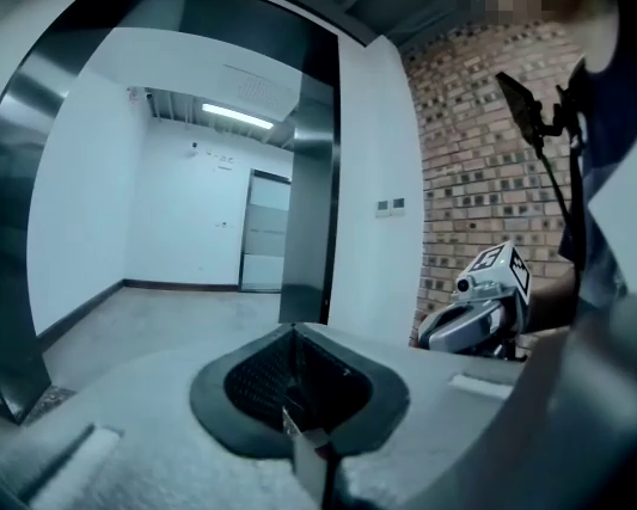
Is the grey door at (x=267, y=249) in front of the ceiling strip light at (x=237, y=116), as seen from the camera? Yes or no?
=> no
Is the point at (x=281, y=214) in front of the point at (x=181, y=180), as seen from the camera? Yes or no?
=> no
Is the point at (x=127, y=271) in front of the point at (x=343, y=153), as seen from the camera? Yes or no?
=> no
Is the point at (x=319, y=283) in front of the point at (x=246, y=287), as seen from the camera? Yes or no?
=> yes
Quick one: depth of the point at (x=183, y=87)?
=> 3.7 ft
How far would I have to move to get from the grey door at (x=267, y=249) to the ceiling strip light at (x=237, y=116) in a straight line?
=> 8.8 ft
